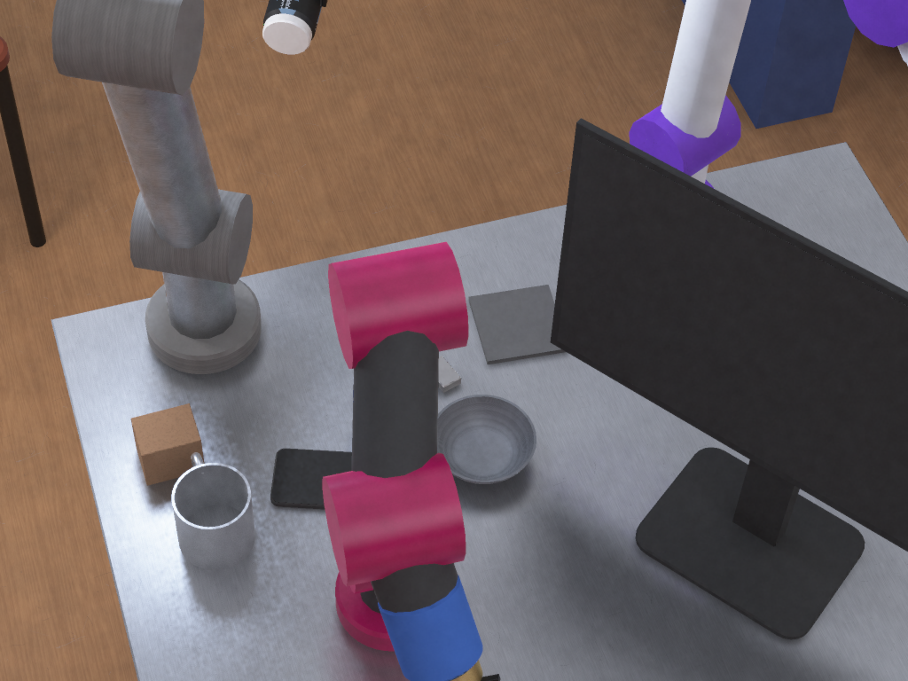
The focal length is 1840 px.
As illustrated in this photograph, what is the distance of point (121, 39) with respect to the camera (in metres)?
1.67

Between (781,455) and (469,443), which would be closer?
(781,455)

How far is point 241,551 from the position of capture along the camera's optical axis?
2.03 m

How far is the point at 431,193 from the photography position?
11.071 ft

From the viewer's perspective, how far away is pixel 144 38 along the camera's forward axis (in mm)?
1668

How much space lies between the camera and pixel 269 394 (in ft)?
7.15

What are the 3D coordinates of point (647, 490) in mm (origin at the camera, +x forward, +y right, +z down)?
(2114, 222, 172)

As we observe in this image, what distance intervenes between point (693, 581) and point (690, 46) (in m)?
0.60

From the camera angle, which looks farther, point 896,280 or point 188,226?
point 896,280

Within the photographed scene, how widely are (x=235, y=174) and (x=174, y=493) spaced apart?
4.850 ft

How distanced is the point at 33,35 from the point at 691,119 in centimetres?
182.8

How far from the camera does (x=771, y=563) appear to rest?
80.64 inches

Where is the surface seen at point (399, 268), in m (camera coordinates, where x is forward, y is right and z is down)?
(1.553, -0.046, -0.061)

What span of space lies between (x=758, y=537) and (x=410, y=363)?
2.225 ft

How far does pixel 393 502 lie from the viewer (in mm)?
1507

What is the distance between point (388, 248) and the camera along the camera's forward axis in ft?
7.62

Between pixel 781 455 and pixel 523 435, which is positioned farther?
pixel 523 435

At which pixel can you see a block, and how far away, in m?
(447, 376), 2.188 m

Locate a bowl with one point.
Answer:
(485, 438)
